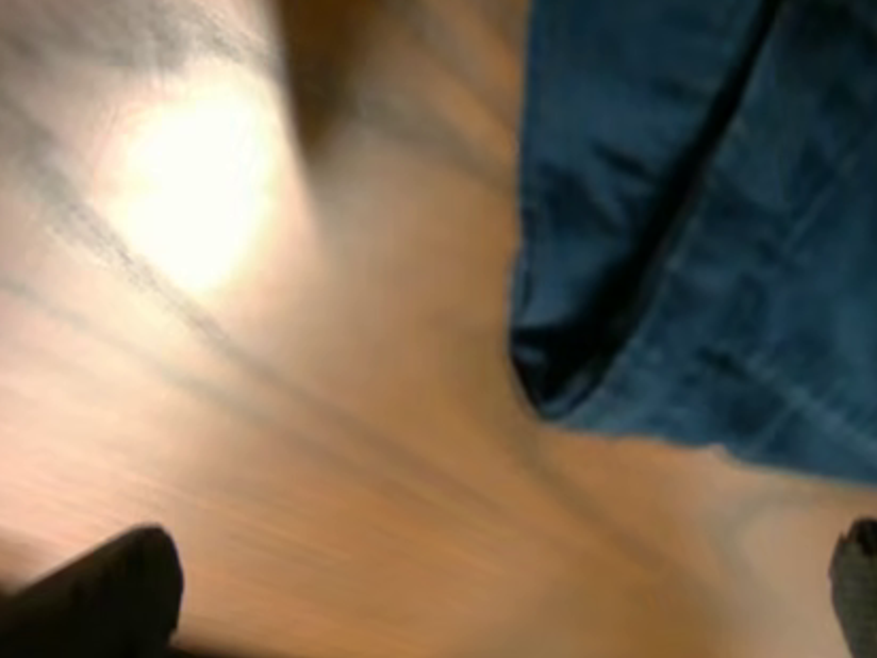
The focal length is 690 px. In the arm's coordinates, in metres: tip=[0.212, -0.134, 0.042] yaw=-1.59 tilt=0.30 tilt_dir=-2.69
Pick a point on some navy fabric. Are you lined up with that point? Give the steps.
Navy fabric: at (850, 262)
Where the gripper would land: (464, 291)
Offset right in the picture ≈ 0.081 m
Offset up in the picture ≈ 0.001 m
Picture right, in the arm's axes = (cos(yaw), sin(yaw)) = (cos(-1.59), sin(-1.59)) = (-0.019, -1.000)
Picture up, in the arm's axes = (-sin(yaw), cos(yaw)) = (1.000, -0.019)
Move = offset right × picture right + offset up × picture up = 0.081 × (-0.019, -1.000) + 0.001 × (1.000, -0.019) = (-0.001, -0.081) m
Target = tip + move = (0.212, -0.134) + (-0.001, -0.081) = (0.211, -0.215) m
Distance to move = √((-0.001)² + (-0.081)²) = 0.081 m
Lined up (within 0.02 m)? 0.081 ≥ 0.02, so no
